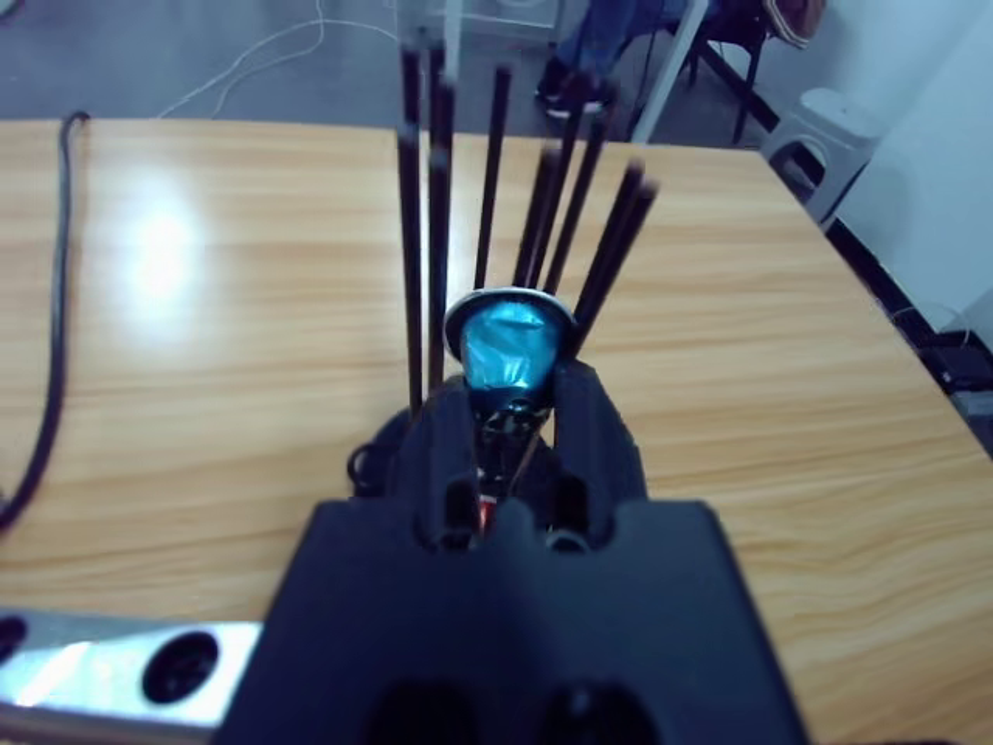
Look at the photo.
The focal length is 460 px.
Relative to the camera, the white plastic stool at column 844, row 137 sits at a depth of 1.40 meters.
